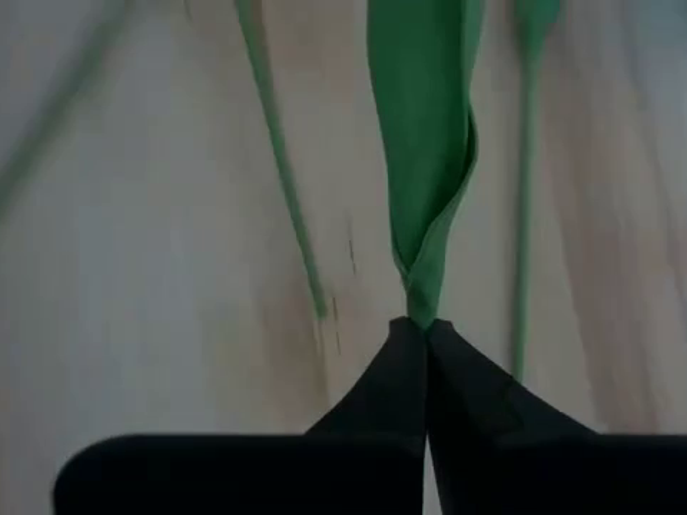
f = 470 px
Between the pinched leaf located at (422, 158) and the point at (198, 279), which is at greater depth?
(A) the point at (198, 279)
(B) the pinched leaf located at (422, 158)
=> (A)
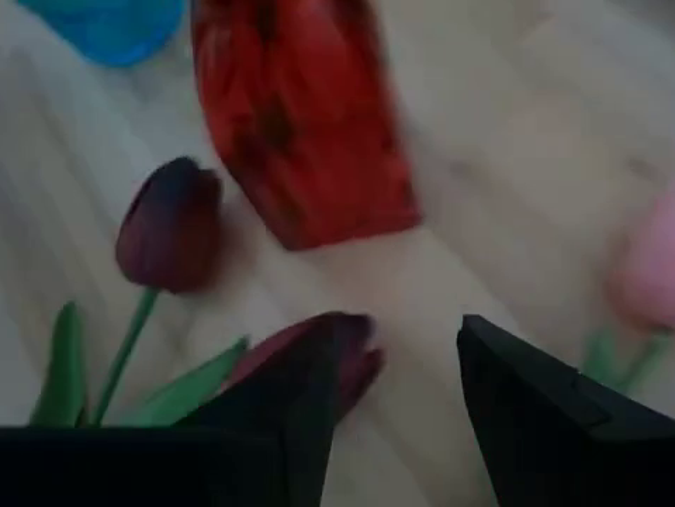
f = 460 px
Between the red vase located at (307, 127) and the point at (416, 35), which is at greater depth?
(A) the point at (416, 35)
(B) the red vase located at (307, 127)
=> (A)
